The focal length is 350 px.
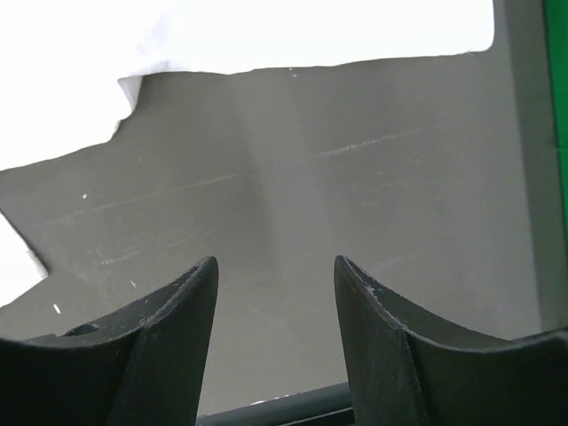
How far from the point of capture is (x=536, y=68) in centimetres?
24.0

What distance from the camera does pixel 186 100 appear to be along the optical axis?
0.236 meters

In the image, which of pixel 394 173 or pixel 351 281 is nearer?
pixel 351 281

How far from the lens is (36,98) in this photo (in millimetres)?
230

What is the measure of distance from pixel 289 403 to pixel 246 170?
0.192 m

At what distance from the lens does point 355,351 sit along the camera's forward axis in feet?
0.352

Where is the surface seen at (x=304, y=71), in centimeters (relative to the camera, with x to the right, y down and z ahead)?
(1.4, -9.8, 23.5)

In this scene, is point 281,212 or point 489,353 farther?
point 281,212

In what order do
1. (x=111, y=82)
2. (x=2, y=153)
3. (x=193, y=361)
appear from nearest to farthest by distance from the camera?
1. (x=193, y=361)
2. (x=111, y=82)
3. (x=2, y=153)

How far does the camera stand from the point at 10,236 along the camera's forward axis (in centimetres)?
24.5

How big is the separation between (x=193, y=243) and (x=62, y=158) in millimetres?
107

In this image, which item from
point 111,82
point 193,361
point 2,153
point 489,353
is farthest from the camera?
point 2,153

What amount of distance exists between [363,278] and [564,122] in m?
0.225

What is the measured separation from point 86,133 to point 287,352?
0.217 m

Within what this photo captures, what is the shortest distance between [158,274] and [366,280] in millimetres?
189

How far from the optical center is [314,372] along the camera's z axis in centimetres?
27.7

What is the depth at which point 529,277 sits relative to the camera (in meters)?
0.268

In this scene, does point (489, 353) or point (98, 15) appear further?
point (98, 15)

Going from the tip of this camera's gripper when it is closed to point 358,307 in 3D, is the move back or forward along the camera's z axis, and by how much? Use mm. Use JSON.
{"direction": "back", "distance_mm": 46}

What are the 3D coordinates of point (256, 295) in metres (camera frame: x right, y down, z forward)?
(-0.021, 0.060, 0.263)

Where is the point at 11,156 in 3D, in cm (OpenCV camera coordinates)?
(-18.5, -4.0, 23.3)

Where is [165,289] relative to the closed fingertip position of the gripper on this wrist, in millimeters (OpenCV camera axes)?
(-31, 2, -46)

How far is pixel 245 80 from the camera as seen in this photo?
0.769 feet

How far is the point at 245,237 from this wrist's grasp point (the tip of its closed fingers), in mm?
108

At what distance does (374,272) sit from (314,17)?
18.4 cm

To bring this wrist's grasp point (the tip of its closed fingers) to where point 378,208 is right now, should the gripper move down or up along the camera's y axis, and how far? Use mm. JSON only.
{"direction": "up", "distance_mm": 26}

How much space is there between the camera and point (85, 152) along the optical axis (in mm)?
239
